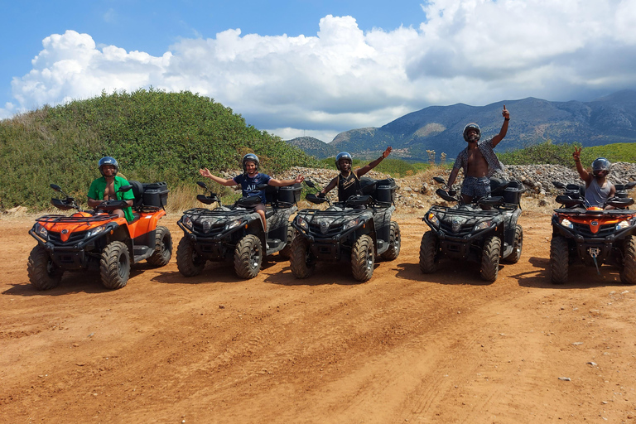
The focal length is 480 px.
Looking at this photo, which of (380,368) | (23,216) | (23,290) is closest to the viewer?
(380,368)

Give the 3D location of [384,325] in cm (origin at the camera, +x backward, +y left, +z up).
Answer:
(-552, -77, -132)

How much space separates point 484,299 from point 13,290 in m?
7.18

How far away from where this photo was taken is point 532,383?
3.97 m

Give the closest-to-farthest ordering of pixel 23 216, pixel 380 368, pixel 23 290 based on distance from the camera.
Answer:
1. pixel 380 368
2. pixel 23 290
3. pixel 23 216

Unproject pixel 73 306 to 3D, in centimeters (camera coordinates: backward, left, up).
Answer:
(-654, 336, -130)

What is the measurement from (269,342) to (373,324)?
1.26 metres

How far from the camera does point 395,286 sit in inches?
282

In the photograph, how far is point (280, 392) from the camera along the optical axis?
3.99 metres

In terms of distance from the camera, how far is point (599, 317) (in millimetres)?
5484

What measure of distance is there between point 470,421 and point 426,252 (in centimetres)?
438

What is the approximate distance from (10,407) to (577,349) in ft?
16.7

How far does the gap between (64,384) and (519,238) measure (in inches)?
294

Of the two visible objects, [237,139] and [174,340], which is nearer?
[174,340]

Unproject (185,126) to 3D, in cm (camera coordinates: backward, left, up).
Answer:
(-2302, 643, 415)

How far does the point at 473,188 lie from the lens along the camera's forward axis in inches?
328

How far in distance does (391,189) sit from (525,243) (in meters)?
3.87

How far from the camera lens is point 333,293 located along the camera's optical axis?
6.88 meters

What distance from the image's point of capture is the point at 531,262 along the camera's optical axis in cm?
873

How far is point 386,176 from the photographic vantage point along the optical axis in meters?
21.5

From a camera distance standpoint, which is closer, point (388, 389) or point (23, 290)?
point (388, 389)

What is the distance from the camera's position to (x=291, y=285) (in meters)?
7.45

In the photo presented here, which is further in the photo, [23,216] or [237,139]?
[237,139]
